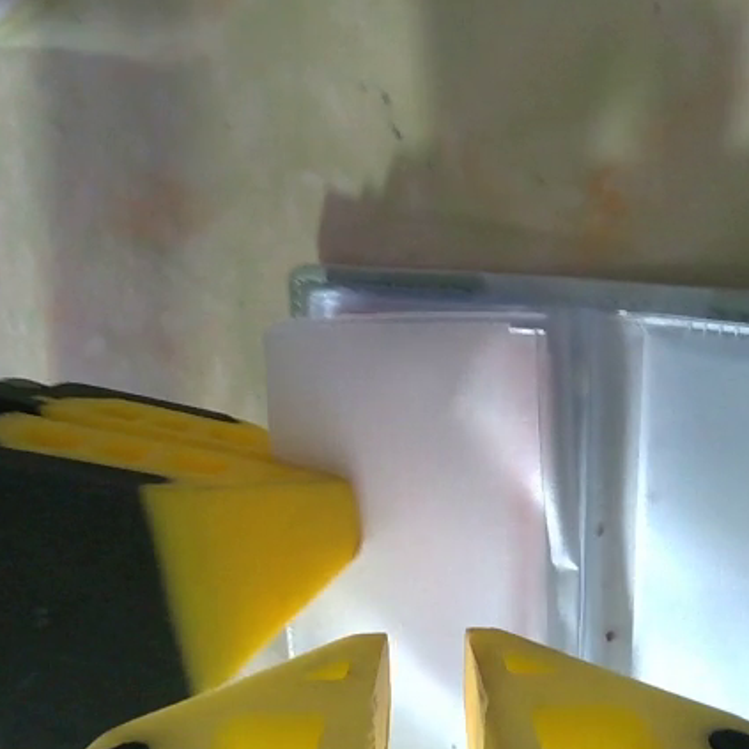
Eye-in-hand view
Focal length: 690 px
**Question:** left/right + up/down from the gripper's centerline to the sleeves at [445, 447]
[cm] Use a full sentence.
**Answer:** In the plane at right angles to the fingers, the tool must move to align with the sleeves at [445, 447] by 0.4 cm to the right and 1.3 cm up.

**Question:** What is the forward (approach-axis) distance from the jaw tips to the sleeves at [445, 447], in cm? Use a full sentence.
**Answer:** Moving straight along its axis, the tool tip reaches the level of the sleeves at [445, 447] after 3.6 cm.

